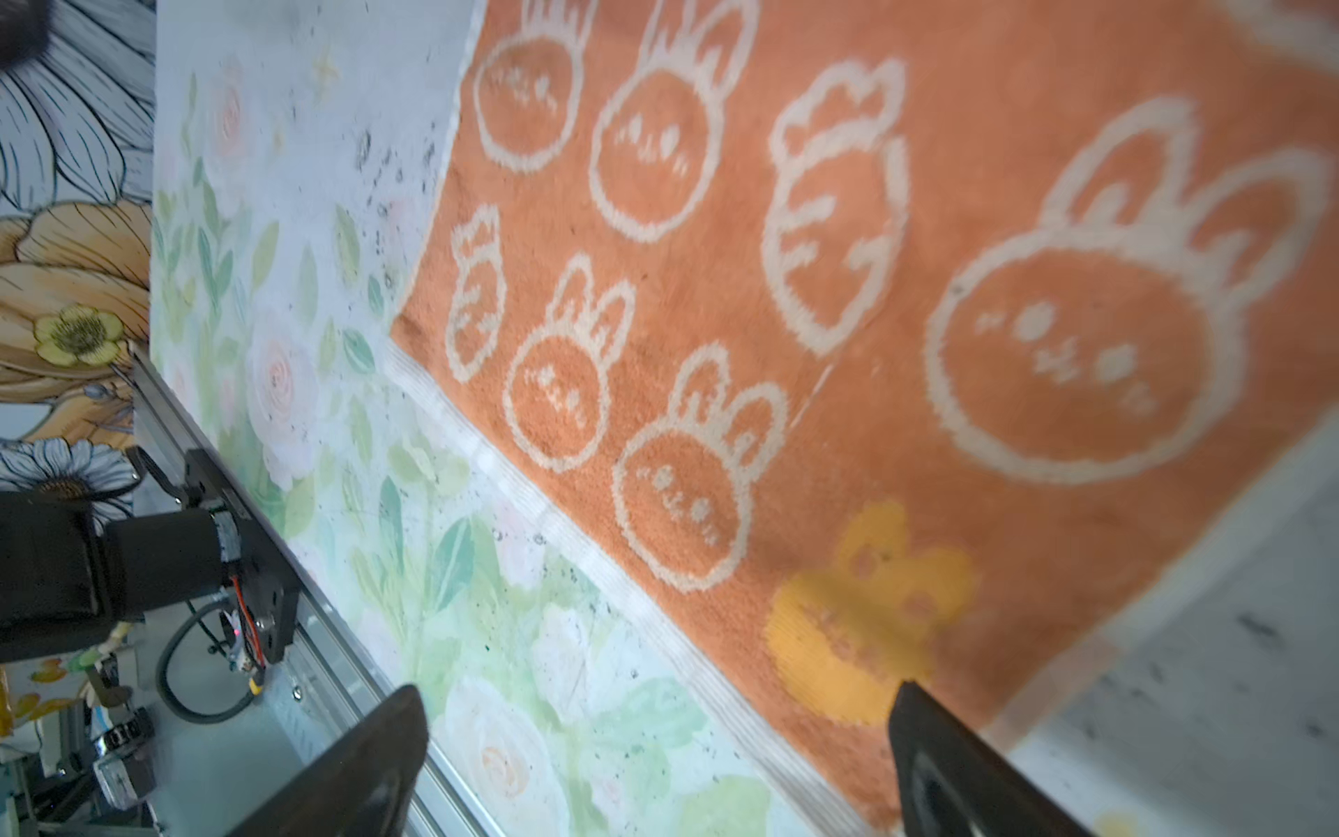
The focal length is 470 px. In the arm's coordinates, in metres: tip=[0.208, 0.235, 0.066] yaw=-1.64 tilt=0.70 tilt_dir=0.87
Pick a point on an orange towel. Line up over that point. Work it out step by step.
Orange towel: at (876, 291)
Where the gripper would land: (751, 614)
Offset right in the image ≈ 0.030 m
Offset up in the image ≈ 0.082 m
Image right, in the arm's axes = (cos(yaw), sin(yaw)) = (cos(-1.64), sin(-1.64)) = (-0.069, -0.998)
Image up, in the arm's axes = (-sin(yaw), cos(yaw)) = (0.998, -0.069)
Move = offset right * image right + offset up * image up = 0.030 * (-0.069, -0.998) + 0.082 * (0.998, -0.069) = (0.080, -0.036) m
Goal = tip + move = (0.208, 0.235) + (0.080, -0.036) = (0.288, 0.199) m
Length of the move = sqrt(0.080^2 + (-0.036)^2) = 0.088 m
Lined up before the move (within 0.02 m)? 0.088 >= 0.02, so no
